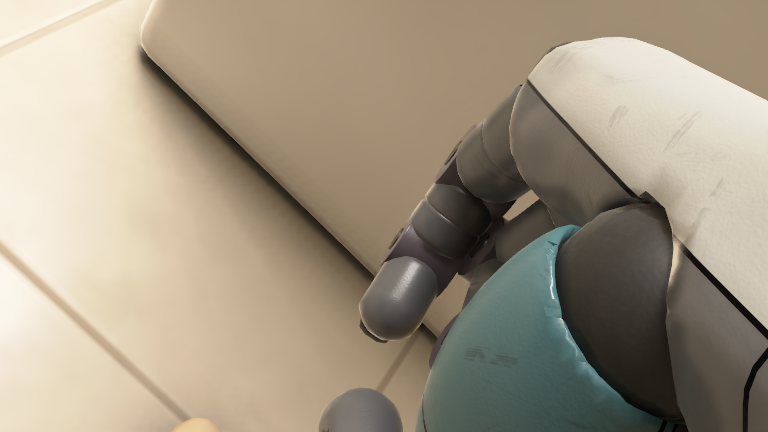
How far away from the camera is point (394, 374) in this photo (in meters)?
0.459

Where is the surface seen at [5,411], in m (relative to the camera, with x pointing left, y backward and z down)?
(0.174, -0.331, 0.090)

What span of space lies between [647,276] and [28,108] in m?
0.401

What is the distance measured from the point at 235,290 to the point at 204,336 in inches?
1.40

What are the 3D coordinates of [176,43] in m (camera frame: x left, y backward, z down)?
(0.127, -0.439, -0.105)

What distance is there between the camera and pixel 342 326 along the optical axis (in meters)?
0.455

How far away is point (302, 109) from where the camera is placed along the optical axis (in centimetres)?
42.1

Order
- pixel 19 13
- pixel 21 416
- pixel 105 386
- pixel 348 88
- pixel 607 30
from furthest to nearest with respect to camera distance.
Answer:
pixel 19 13, pixel 348 88, pixel 105 386, pixel 21 416, pixel 607 30

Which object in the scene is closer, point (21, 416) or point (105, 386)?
point (21, 416)

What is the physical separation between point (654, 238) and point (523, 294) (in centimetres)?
1.9

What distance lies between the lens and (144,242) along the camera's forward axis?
409 mm

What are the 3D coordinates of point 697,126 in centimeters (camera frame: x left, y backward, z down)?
(-4.3, -9.9, -1.2)

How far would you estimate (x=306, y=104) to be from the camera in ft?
1.369

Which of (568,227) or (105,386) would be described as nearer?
(568,227)

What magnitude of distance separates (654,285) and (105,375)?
13.06 inches

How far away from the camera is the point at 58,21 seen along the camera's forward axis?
0.447m

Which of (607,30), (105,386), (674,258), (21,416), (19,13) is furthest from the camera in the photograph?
(19,13)

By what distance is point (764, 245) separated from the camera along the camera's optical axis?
0.080m

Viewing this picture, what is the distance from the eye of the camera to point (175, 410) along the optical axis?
374 millimetres

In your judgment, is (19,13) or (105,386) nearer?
(105,386)

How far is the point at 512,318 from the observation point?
10.1cm

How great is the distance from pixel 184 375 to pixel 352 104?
173 mm

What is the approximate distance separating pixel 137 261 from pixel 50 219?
50 millimetres
